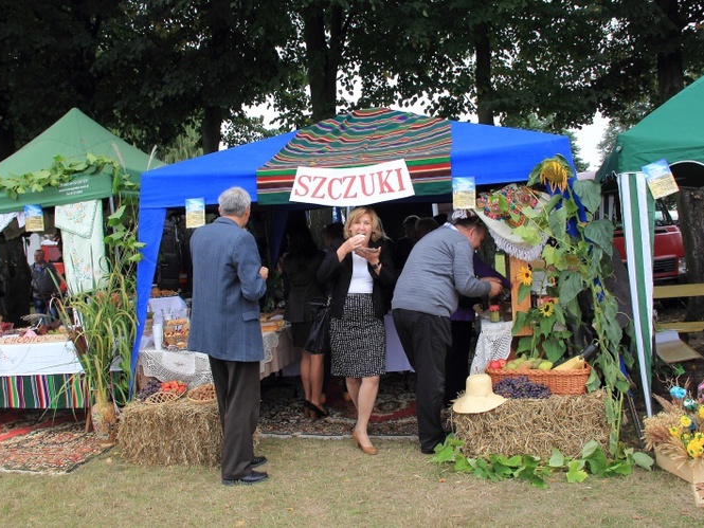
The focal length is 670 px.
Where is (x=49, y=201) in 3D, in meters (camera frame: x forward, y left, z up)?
(6.19, 2.79, 0.57)

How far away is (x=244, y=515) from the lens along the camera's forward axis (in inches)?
146

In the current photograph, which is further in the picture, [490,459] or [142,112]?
[142,112]

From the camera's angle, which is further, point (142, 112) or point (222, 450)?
point (142, 112)

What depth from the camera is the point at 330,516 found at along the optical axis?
367 centimetres

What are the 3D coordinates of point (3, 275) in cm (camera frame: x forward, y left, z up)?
(1144, 592, -20)

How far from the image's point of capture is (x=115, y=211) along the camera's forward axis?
608cm

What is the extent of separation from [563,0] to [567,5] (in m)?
0.22

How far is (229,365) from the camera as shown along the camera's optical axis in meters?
4.13

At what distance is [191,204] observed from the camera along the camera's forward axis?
518 centimetres

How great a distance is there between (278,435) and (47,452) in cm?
178

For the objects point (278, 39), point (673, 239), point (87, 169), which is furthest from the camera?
point (673, 239)

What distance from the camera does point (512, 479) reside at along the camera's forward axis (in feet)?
13.3

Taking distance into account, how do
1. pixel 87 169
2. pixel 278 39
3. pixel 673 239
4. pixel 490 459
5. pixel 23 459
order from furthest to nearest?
pixel 673 239
pixel 278 39
pixel 87 169
pixel 23 459
pixel 490 459

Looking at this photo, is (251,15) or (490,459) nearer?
(490,459)

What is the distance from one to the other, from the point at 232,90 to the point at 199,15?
4.76 feet

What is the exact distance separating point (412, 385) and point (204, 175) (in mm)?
2977

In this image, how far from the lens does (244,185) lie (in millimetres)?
5085

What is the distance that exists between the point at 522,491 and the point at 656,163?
228 cm

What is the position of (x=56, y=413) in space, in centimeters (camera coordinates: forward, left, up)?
(635, 279, -141)

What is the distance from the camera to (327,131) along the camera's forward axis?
5868mm

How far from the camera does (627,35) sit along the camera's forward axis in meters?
9.77

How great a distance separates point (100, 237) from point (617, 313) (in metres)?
4.26
